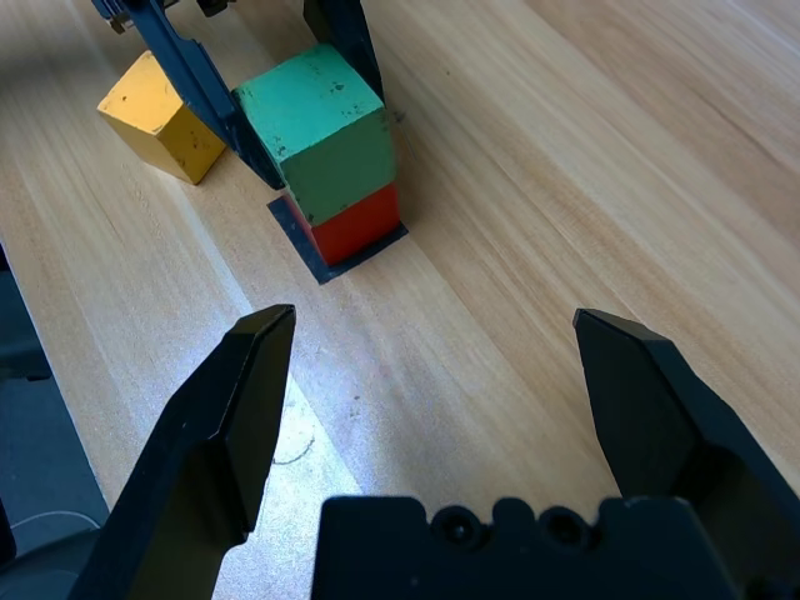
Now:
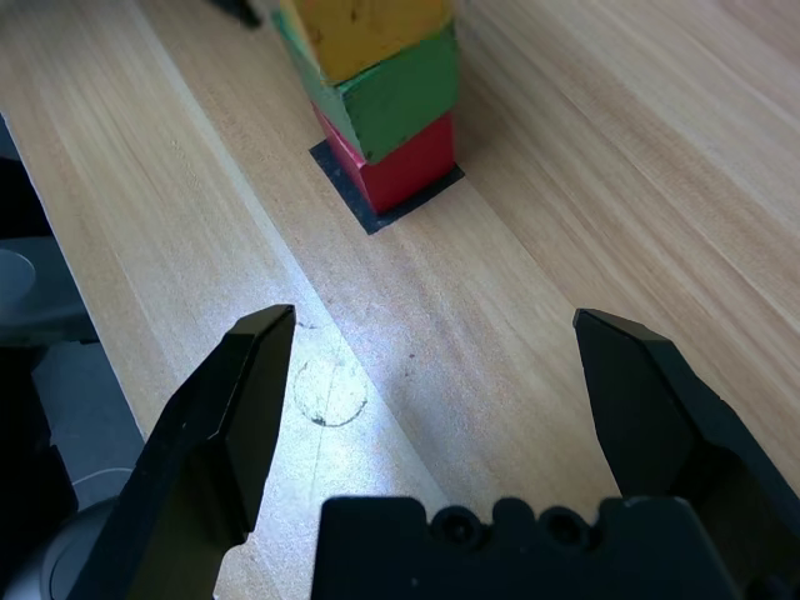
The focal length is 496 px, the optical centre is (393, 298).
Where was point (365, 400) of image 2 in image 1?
[313, 439]
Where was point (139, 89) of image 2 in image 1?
[106, 141]
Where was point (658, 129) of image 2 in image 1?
[576, 197]
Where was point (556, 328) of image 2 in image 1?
[487, 372]
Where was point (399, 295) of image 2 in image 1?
[346, 341]
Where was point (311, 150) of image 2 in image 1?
[269, 205]
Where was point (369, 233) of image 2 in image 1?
[320, 283]
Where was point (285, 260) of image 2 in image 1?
[241, 307]
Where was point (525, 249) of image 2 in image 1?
[461, 300]
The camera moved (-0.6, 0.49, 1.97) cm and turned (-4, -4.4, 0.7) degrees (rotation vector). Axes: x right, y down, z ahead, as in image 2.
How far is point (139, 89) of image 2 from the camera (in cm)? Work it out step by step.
Same point in image 1: (106, 141)
Lens distortion: small
Without the rotation = (106, 141) rotated by (4, 4.4, -0.7) degrees = (147, 113)
Disparity in y = 113 - 89 = 24 px
Pixels from centre = 113 - 298 = -185 px
Depth = (focal length × move down - pixels from centre × move ahead) / disparity = (496 × 0.49 - (-185) × 1.97) / 24 = (243.04 - (-364.45)) / 24 = 607.49 / 24 = 25.3 cm
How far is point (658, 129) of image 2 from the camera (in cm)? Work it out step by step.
Same point in image 1: (576, 197)
Lens distortion: small
Without the rotation = (576, 197) rotated by (4, 4.4, -0.7) degrees = (623, 154)
Disparity in x = 623 - 658 = -35 px
Pixels from centre = 623 - 393 = 230 px
Depth = (focal length × move right - pixels from centre × move ahead) / disparity = (496 × (-0.6) - 230 × 1.97) / (-35) = (-297.6 - 453.1) / (-35) = -750.7 / (-35) = 21.4 cm
